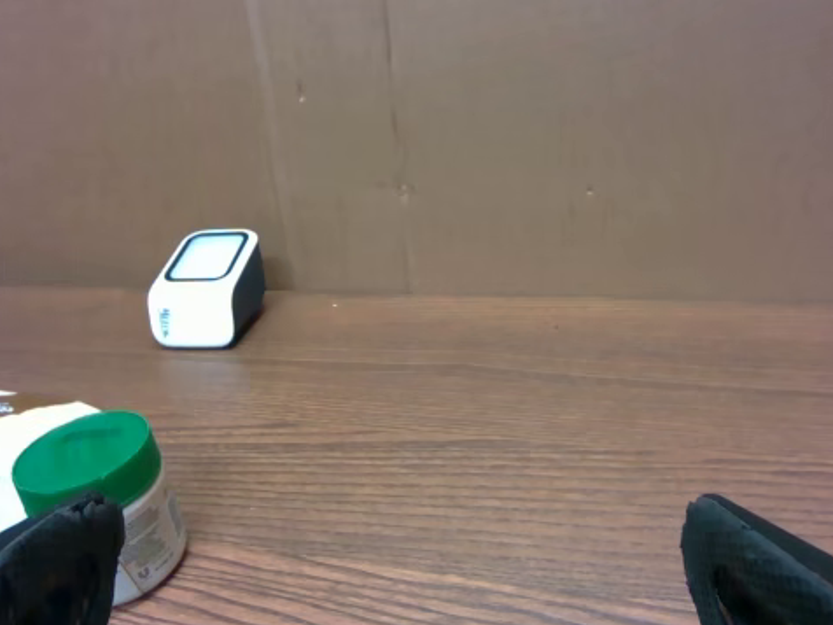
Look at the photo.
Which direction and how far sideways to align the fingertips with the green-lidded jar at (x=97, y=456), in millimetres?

161 mm left

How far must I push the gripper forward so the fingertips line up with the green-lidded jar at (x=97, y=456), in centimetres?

about 15.6 cm

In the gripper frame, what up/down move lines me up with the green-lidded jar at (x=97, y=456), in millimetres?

113 mm down

